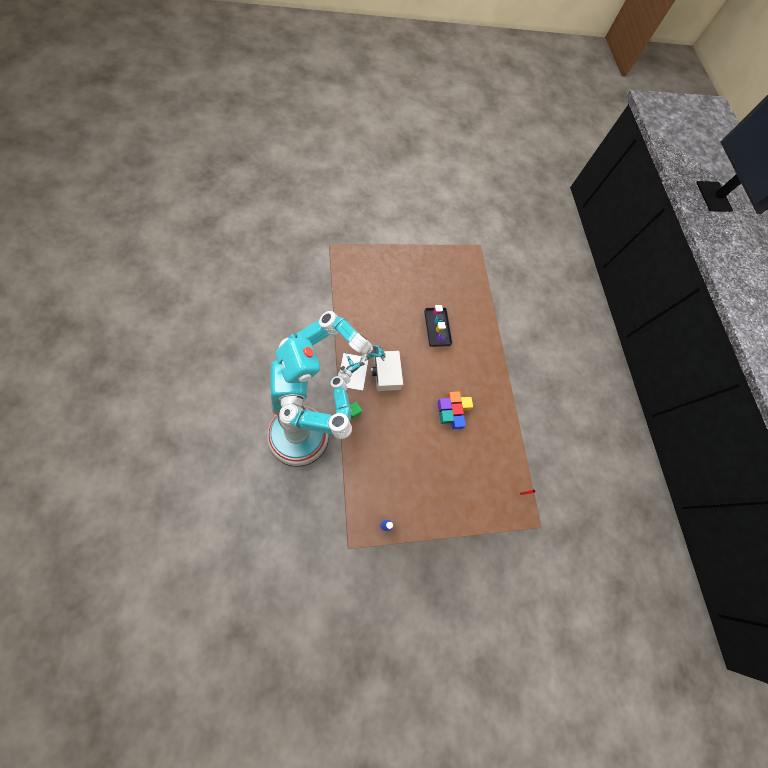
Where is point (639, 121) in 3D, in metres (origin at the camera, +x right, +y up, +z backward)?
(1.919, 1.972, -2.993)

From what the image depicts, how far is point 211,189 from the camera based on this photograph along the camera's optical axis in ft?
10.93

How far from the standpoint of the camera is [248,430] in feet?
8.83

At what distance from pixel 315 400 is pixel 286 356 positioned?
1.34 metres

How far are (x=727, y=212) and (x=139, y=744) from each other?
478.1 cm

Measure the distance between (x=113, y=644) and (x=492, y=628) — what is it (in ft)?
7.16

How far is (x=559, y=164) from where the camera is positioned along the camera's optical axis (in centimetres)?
397.9

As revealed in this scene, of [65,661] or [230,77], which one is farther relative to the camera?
[230,77]

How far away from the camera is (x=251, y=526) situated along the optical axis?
2.49 metres

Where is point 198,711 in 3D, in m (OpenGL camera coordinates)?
(-0.999, -1.763, -2.145)

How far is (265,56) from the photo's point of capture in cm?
397.1

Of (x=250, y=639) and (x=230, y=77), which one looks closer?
(x=250, y=639)

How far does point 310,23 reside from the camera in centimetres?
423.4

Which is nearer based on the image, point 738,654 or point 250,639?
point 250,639

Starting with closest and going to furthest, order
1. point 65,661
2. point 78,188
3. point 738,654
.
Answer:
point 65,661 → point 738,654 → point 78,188

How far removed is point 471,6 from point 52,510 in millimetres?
6122

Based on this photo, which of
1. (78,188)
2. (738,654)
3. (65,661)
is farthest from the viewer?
(78,188)

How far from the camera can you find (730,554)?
2.50m

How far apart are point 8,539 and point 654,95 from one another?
534.9 centimetres

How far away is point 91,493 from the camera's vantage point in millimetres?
2439

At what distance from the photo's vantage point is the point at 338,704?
2.23 metres

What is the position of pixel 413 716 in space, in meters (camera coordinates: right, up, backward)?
(0.167, -1.886, -2.260)

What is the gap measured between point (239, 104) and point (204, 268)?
1.82m
